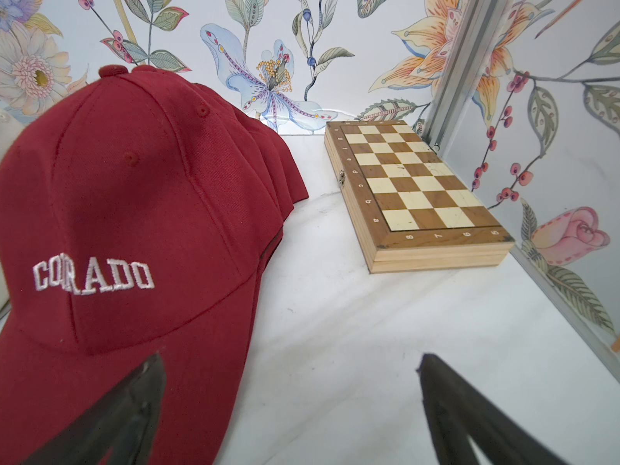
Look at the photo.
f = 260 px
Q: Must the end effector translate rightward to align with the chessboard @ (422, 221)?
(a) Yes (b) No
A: a
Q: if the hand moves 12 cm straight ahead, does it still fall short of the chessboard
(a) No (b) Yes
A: b
